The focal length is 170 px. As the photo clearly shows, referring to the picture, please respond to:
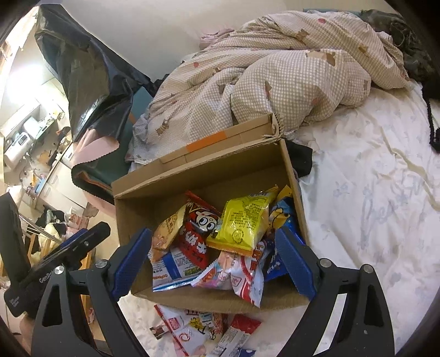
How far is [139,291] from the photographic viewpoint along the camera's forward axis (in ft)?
0.786

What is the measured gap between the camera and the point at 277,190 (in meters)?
0.221

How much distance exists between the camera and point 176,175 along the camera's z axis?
21.8 centimetres

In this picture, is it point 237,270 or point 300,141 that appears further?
point 300,141

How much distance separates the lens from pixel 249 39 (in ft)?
1.311

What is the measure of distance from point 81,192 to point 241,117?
108.20 inches

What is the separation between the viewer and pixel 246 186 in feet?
0.896

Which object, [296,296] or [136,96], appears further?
[136,96]

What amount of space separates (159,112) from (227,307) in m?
0.674

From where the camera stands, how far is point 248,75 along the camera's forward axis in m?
0.344

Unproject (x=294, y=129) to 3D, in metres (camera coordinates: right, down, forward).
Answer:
(0.181, -0.119, 0.332)

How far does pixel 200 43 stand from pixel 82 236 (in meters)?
1.503

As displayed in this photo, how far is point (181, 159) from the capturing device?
402 millimetres

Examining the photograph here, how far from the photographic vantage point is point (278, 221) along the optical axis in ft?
0.620

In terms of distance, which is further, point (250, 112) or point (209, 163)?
point (250, 112)

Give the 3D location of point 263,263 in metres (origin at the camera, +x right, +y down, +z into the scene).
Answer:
(0.062, 0.101, 0.189)

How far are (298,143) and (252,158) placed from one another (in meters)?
0.186
